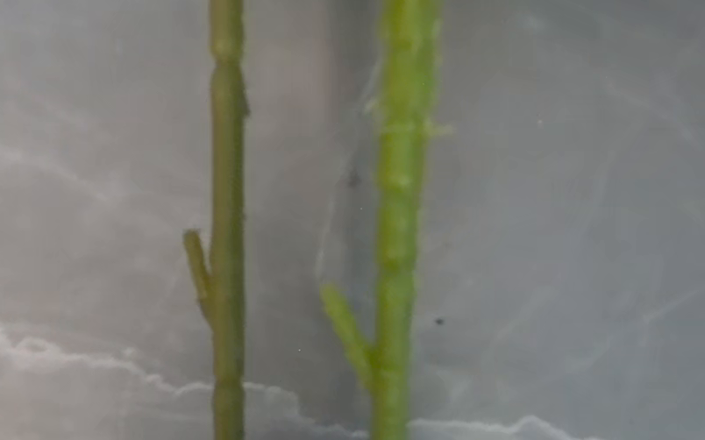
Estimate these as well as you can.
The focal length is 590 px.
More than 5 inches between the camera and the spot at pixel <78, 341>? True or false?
false
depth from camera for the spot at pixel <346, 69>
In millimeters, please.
Roughly 98 millimeters.
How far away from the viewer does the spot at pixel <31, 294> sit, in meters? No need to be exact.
I'd estimate 0.09 meters.
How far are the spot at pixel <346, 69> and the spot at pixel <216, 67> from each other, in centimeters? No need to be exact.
2 centimeters
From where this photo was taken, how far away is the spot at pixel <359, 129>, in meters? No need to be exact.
Roughly 0.10 meters.
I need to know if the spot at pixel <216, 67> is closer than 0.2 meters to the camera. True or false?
true
